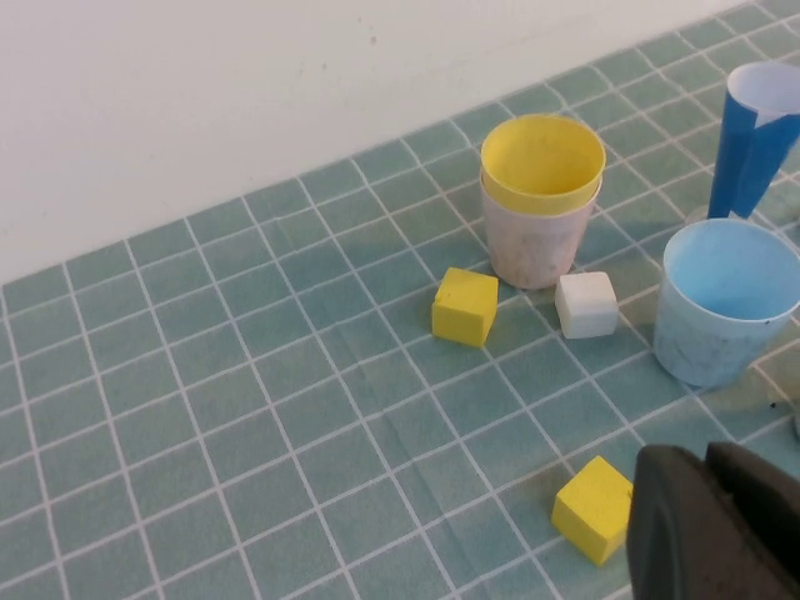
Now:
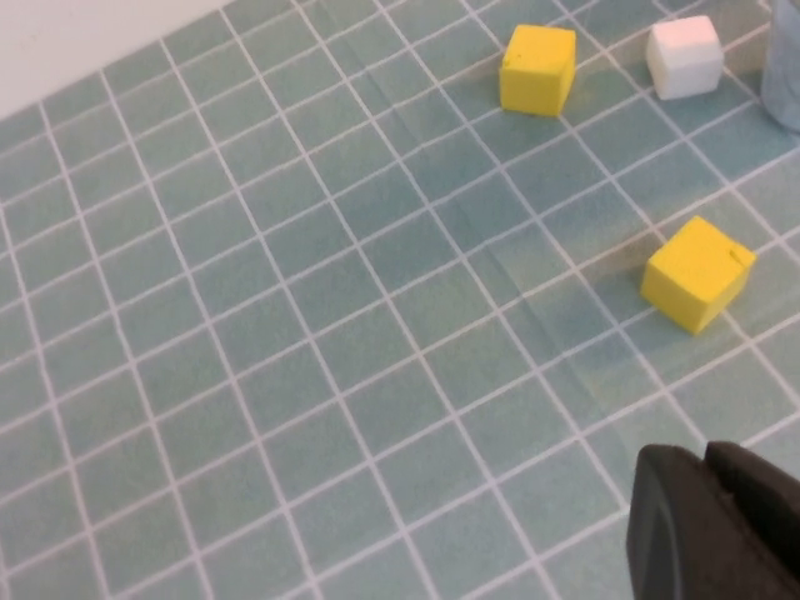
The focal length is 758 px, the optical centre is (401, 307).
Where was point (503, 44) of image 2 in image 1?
[436, 278]
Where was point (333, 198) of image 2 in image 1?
[273, 405]
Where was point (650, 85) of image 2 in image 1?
[559, 327]
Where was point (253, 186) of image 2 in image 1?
[202, 385]
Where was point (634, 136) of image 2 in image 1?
[547, 372]
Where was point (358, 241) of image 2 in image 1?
[293, 450]
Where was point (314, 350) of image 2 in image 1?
[242, 559]
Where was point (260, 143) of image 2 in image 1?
[209, 346]
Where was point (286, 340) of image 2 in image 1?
[215, 547]
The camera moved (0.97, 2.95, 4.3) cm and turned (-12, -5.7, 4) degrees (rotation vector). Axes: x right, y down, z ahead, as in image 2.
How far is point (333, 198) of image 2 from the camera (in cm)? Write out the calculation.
Same point in image 1: (273, 405)
Lens distortion: small
Corrected for the turn = (273, 405) rotated by (12, 5.7, -4) degrees = (352, 251)
Shift in y = 251 - 198 = 53 px
Pixels from centre = 251 - 307 = -56 px
Depth = (focal length * move down - pixels from centre * move ahead) / shift = (758 * 2.95 - (-56) * 4.3) / 53 = (2236.1 - (-240.8)) / 53 = 2476.9 / 53 = 46.7 cm
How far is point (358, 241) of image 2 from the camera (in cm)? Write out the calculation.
Same point in image 1: (293, 450)
Lens distortion: small
Corrected for the turn = (293, 450) rotated by (12, 5.7, -4) degrees = (375, 293)
Shift in y = 293 - 241 = 52 px
Pixels from centre = 293 - 307 = -14 px
Depth = (focal length * move down - pixels from centre * move ahead) / shift = (758 * 2.95 - (-14) * 4.3) / 52 = (2236.1 - (-60.2)) / 52 = 2296.3 / 52 = 44.2 cm
